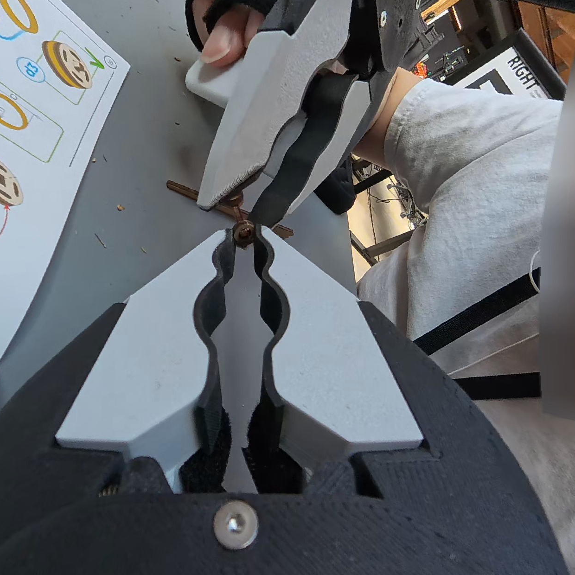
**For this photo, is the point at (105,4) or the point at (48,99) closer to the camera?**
The point at (48,99).

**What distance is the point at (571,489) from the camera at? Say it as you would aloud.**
Twenty-five centimetres.

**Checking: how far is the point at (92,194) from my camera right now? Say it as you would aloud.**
Thirteen centimetres.

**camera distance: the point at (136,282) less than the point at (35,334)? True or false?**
False.

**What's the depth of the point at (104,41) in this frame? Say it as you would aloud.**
Sixteen centimetres.

